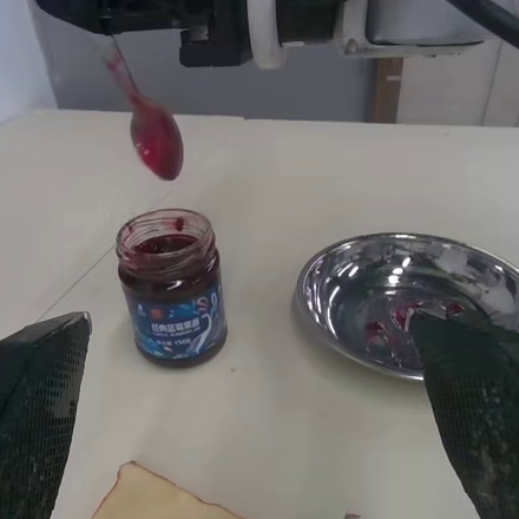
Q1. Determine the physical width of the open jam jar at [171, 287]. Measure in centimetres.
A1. 5.2 cm

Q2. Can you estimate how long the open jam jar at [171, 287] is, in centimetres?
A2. 8.8 cm

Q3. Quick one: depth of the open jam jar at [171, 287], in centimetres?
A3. 23.2 cm

